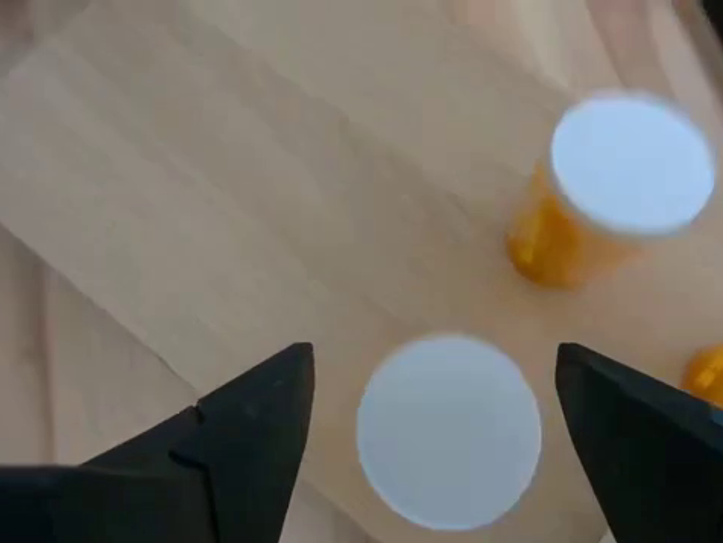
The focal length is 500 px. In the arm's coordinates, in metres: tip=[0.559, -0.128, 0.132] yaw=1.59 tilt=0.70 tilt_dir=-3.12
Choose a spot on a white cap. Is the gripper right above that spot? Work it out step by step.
White cap: pixel (447, 412)
Where the gripper would land: (435, 369)
Gap right in the picture ≈ 0.003 m
Gap up in the picture ≈ -0.010 m
Picture right, in the arm's axes = (cos(yaw), sin(yaw)) = (cos(1.59), sin(1.59)) = (-0.019, 1.000)
Picture up, in the arm's axes = (-sin(yaw), cos(yaw)) = (-1.000, -0.019)
Move = gap right · picture right + gap up · picture up = 0.003 · (-0.019, 1.000) + (-0.010) · (-1.000, -0.019) = (0.010, 0.003) m
Target = tip + move = (0.559, -0.128) + (0.010, 0.003) = (0.569, -0.125) m
Distance to move = √(0.010² + 0.003²) = 0.010 m
Lined up (within 0.02 m)? 0.010 < 0.02, so yes
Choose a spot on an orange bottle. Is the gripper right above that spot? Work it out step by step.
Orange bottle: pixel (621, 184)
Where the gripper would land: (435, 369)
Gap right in the picture ≈ 0.052 m
Gap up in the picture ≈ 0.049 m
Picture right, in the arm's axes = (cos(yaw), sin(yaw)) = (cos(1.59), sin(1.59)) = (-0.019, 1.000)
Picture up, in the arm's axes = (-sin(yaw), cos(yaw)) = (-1.000, -0.019)
Move = gap right · picture right + gap up · picture up = 0.052 · (-0.019, 1.000) + 0.049 · (-1.000, -0.019) = (-0.050, 0.051) m
Target = tip + move = (0.559, -0.128) + (-0.050, 0.051) = (0.509, -0.077) m
Distance to move = √((-0.050)² + 0.051²) = 0.071 m
Lined up (within 0.02 m)? 0.071 ≥ 0.02, so no
